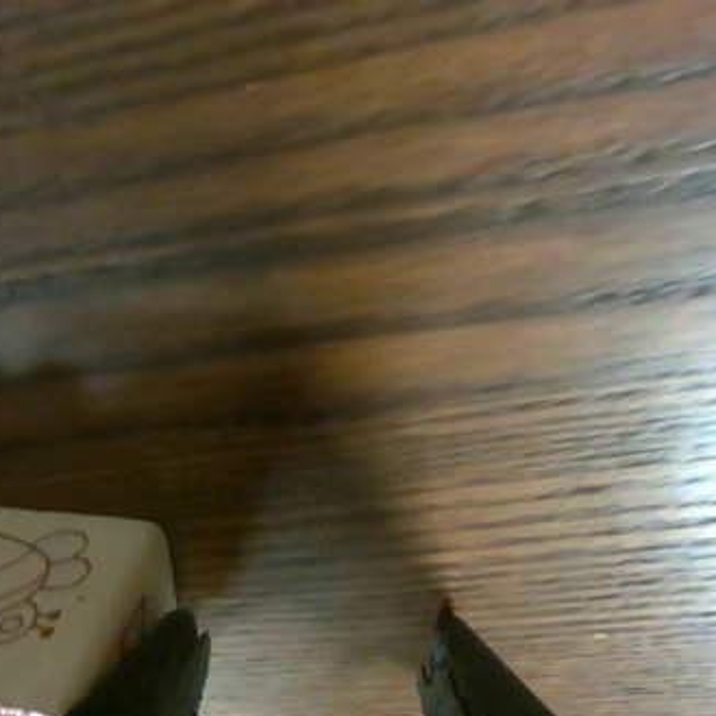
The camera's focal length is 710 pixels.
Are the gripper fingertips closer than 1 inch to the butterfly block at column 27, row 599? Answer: No
